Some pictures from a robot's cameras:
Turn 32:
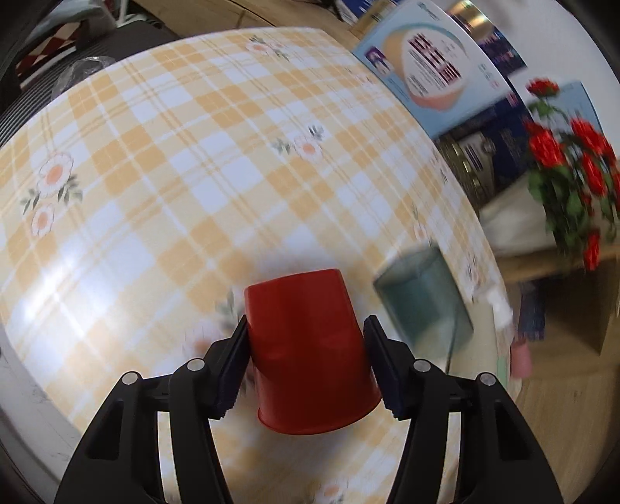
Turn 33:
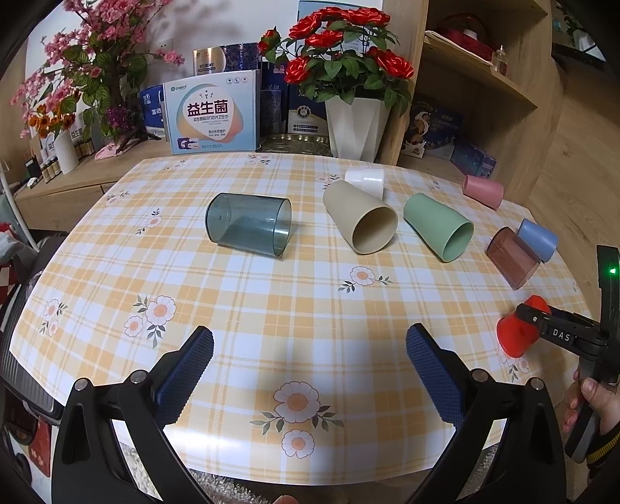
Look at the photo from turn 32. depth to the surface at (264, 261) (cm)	17.5
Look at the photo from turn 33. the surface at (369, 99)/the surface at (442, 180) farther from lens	surface at (442, 180)
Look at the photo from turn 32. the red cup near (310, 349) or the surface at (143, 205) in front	red cup near (310, 349)
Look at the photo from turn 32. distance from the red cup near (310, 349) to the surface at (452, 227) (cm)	34.6
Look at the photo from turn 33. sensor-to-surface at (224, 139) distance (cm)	58.3
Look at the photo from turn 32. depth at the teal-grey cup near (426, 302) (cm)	17.7
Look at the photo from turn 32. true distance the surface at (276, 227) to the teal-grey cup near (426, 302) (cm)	13.6
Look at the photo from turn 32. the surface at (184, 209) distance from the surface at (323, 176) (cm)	13.0
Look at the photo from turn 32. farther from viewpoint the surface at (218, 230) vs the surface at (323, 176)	surface at (323, 176)
